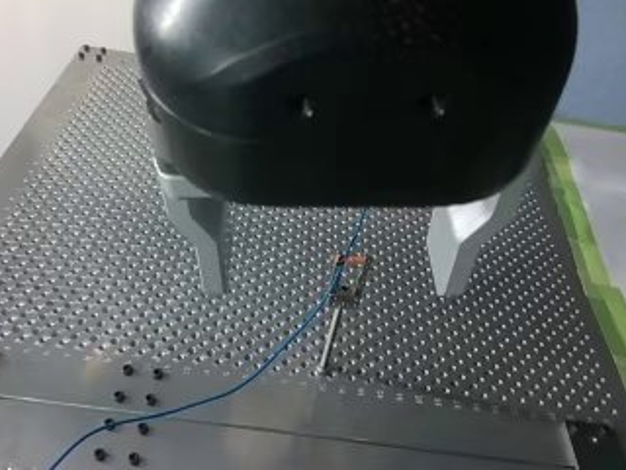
How far is the surface at x=292, y=292 from me, looking through this camera?
Looks like 27.4 inches.
What's the camera depth reading for the surface at x=621, y=423?
I'd say 24.6 inches.
the surface at x=357, y=394 further from lens than the surface at x=89, y=122
True or false?
false
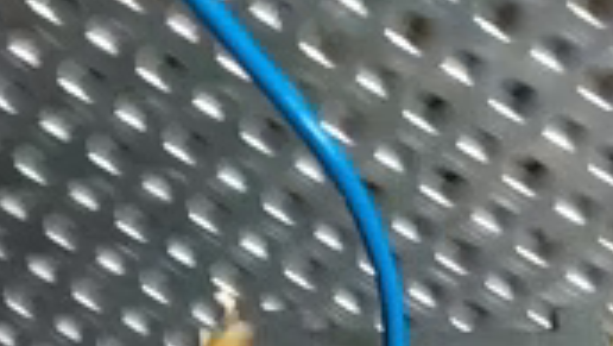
How far is the surface at x=33, y=258 from me, looking through this camera?
Looks like 11.5 inches.
What's the camera depth reading for the surface at x=604, y=344?
I'd say 4.8 inches.
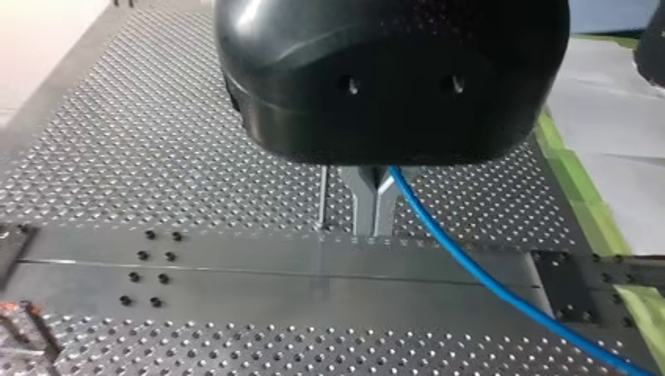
How far is the surface at x=152, y=163 from me, looking through this camera?
Looks like 25.3 inches.
What's the camera depth reading for the surface at x=79, y=108?
I'd say 28.3 inches.
